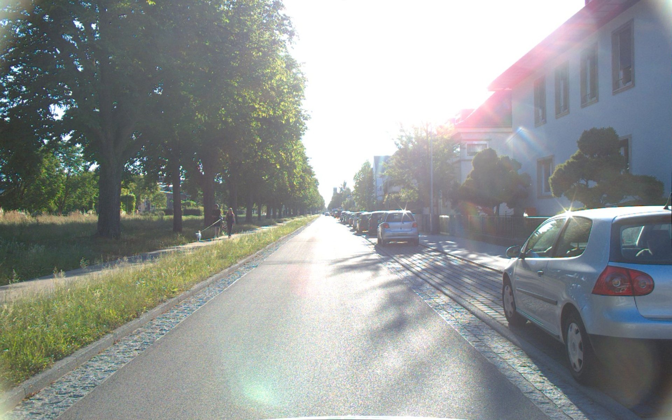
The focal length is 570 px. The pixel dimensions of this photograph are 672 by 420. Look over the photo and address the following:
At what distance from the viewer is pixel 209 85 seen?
1994 cm

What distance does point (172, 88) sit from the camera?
79.9 feet

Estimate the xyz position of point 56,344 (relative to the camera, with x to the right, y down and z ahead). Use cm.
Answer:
(-295, 136, 586)

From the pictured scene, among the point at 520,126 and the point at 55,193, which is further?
the point at 55,193

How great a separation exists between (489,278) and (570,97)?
12.9m

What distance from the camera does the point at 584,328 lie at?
4.98m

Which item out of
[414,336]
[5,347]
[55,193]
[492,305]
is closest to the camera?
[5,347]

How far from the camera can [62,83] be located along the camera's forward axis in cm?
1988

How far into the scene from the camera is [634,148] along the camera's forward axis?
58.6ft

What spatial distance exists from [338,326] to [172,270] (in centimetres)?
532

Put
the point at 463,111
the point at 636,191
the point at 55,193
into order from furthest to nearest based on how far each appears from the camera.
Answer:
the point at 55,193
the point at 463,111
the point at 636,191

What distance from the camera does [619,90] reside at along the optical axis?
18648 mm

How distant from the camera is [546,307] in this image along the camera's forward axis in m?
6.02

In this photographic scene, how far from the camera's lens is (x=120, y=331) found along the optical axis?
6906 millimetres

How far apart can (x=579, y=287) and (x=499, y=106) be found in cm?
3914

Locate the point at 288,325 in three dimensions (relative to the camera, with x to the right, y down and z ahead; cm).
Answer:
(-70, 150, 750)

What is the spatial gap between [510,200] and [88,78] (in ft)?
59.9

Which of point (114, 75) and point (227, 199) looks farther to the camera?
point (227, 199)

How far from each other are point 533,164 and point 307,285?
60.1ft

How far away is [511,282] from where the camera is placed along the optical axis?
302 inches

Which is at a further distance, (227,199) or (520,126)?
(227,199)

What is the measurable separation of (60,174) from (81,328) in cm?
6410

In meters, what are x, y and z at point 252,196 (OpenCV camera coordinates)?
(-9.83, -1.10, 62.24)
